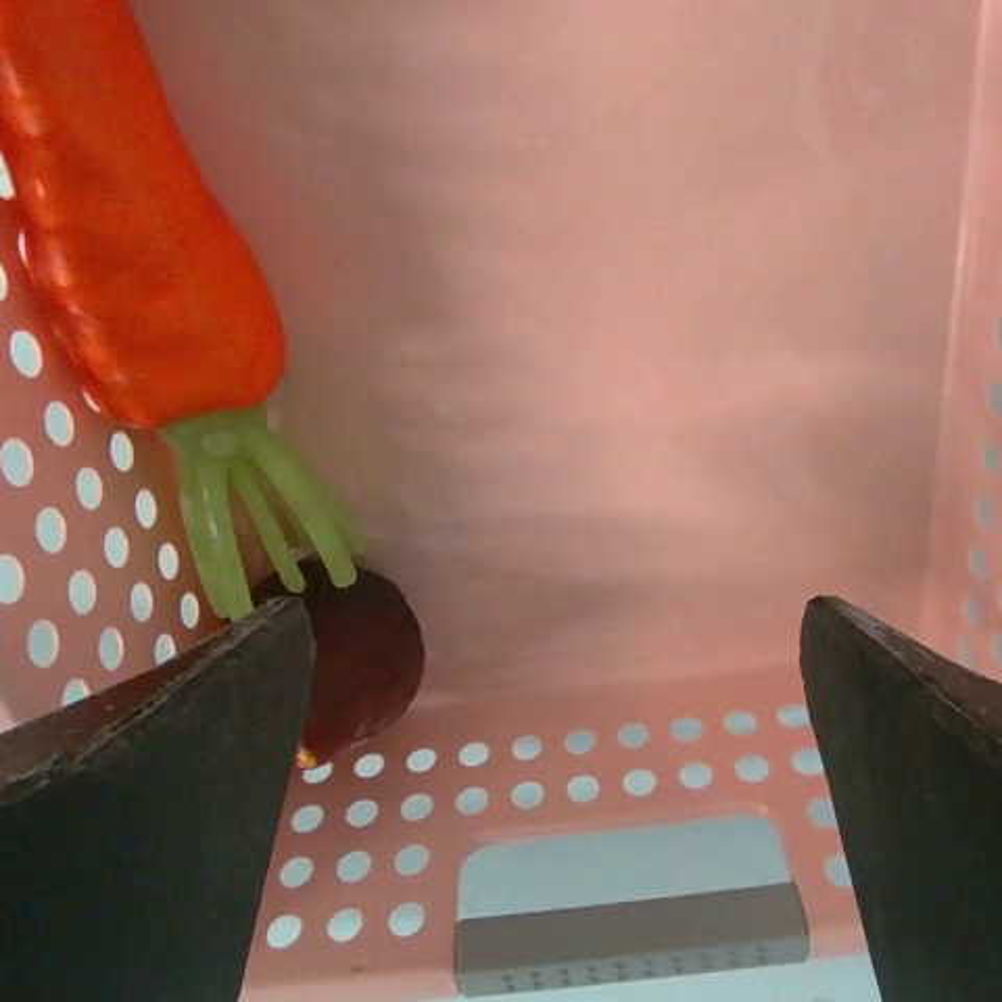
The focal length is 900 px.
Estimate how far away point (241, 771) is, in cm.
11.3
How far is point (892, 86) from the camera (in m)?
0.181
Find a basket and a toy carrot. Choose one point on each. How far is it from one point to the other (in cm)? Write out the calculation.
Basket: at (788, 287), depth: about 20.2 cm
Toy carrot: at (155, 297), depth: about 16.2 cm
Gap across the image: about 12.5 cm
Depth gap = 20.2 - 16.2 = 4.0 cm
Distance = sqrt(gap across the image^2 + depth gap^2) = sqrt(12.5^2 + 4.0^2) = 13.1 cm
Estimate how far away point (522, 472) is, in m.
0.224
